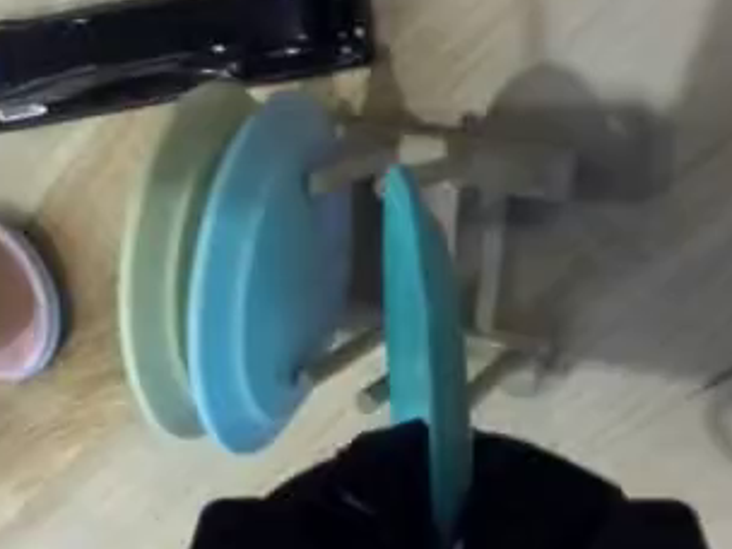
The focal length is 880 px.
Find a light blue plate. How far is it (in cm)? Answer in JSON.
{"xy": [270, 254], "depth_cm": 24.3}
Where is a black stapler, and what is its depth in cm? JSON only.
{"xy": [99, 58], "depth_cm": 30.2}
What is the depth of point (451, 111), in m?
0.310
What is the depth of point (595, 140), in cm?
29.4
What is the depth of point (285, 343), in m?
0.262
